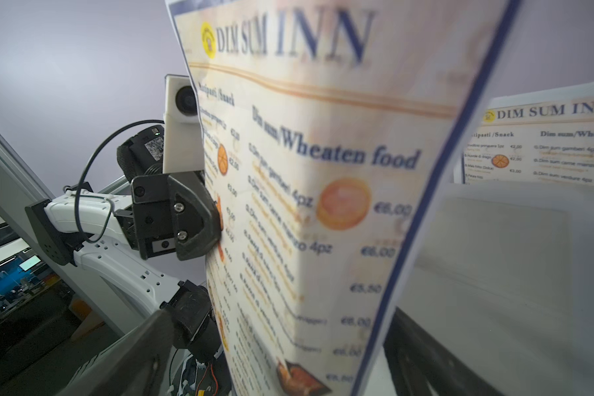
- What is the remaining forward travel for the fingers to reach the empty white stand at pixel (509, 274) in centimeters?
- ~4.7 cm
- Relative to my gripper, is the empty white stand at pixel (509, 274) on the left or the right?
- Right
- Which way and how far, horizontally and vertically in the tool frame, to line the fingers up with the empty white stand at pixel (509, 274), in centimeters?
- Right: 15.4 cm, down: 2.2 cm
